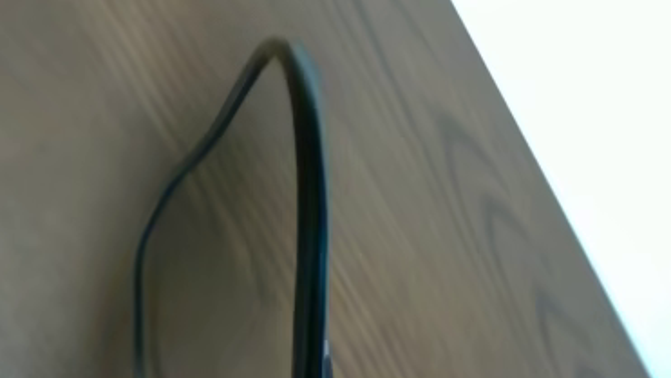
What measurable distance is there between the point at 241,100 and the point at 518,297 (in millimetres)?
324

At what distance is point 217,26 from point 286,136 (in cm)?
9.3

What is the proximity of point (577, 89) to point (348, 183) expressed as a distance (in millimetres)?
247

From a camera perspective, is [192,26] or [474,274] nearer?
[192,26]

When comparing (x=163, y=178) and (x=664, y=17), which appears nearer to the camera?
(x=163, y=178)

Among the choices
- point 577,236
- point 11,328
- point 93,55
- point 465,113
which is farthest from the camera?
point 577,236

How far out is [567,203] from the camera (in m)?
0.62

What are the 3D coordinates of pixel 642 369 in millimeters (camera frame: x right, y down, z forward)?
(348, 206, 665)

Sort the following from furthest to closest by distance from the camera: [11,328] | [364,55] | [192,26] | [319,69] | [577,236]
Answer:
[577,236] > [364,55] > [319,69] > [192,26] > [11,328]

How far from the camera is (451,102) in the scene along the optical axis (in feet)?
1.85

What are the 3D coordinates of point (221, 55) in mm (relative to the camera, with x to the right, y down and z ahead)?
(-82, -95, 424)

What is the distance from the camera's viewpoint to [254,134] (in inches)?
16.75

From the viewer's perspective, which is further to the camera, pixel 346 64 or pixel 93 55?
pixel 346 64

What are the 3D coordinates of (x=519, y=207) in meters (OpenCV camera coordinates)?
(0.183, 0.019, 0.594)

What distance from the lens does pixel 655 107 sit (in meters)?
0.53

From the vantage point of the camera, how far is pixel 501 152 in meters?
0.59

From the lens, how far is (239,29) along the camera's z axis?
1.440 ft

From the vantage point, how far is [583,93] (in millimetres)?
558

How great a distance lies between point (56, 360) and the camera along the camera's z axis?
312 millimetres

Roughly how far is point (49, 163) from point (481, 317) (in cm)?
37.5

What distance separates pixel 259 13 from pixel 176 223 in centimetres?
17.9

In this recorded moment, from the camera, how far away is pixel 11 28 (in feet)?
1.12

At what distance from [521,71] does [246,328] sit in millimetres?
370
